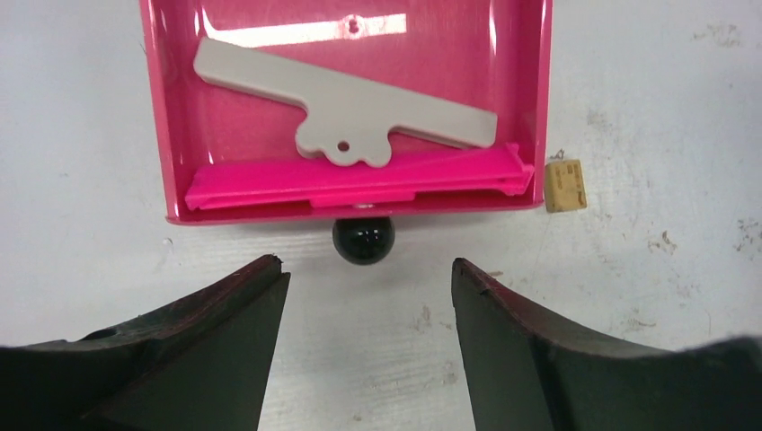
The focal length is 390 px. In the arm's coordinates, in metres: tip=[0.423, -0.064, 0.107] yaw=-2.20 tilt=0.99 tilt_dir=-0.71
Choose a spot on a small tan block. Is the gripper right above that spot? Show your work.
Small tan block: pixel (564, 197)
Where the gripper would land: (360, 263)
Gap right in the picture ~ 0.133 m
Gap up in the picture ~ 0.041 m
Picture right, in the arm's axes = (cos(yaw), sin(yaw)) = (cos(-2.20), sin(-2.20)) = (-0.589, -0.808)
Picture up, in the arm's axes = (-sin(yaw), cos(yaw)) = (0.808, -0.589)
Move = gap right * picture right + gap up * picture up = 0.133 * (-0.589, -0.808) + 0.041 * (0.808, -0.589) = (-0.045, -0.132) m
New position = tip + move = (0.423, -0.064) + (-0.045, -0.132) = (0.378, -0.196) m
Distance to move = sqrt((-0.045)**2 + (-0.132)**2) = 0.139 m
Lined up (within 0.02 m)? 0.139 >= 0.02, so no
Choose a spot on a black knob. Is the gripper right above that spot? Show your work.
Black knob: pixel (363, 235)
Where the gripper would land: (360, 263)
Gap right in the picture ~ 0.002 m
Gap up in the picture ~ 0.013 m
Picture right, in the arm's axes = (cos(yaw), sin(yaw)) = (cos(-2.20), sin(-2.20)) = (-0.589, -0.808)
Picture up, in the arm's axes = (-sin(yaw), cos(yaw)) = (0.808, -0.589)
Move = gap right * picture right + gap up * picture up = 0.002 * (-0.589, -0.808) + 0.013 * (0.808, -0.589) = (0.009, -0.009) m
New position = tip + move = (0.423, -0.064) + (0.009, -0.009) = (0.432, -0.073) m
Distance to move = sqrt(0.009**2 + (-0.009)**2) = 0.013 m
Lined up (within 0.02 m)? 0.013 < 0.02, so yes
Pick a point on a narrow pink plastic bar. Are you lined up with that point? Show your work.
Narrow pink plastic bar: pixel (247, 183)
Where the gripper would land: (360, 263)
Gap right in the picture ~ -0.052 m
Gap up in the picture ~ 0.035 m
Picture right, in the arm's axes = (cos(yaw), sin(yaw)) = (cos(-2.20), sin(-2.20)) = (-0.589, -0.808)
Picture up, in the arm's axes = (-sin(yaw), cos(yaw)) = (0.808, -0.589)
Move = gap right * picture right + gap up * picture up = -0.052 * (-0.589, -0.808) + 0.035 * (0.808, -0.589) = (0.059, 0.021) m
New position = tip + move = (0.423, -0.064) + (0.059, 0.021) = (0.482, -0.043) m
Distance to move = sqrt(0.059**2 + 0.021**2) = 0.063 m
Lined up (within 0.02 m)? 0.063 >= 0.02, so no
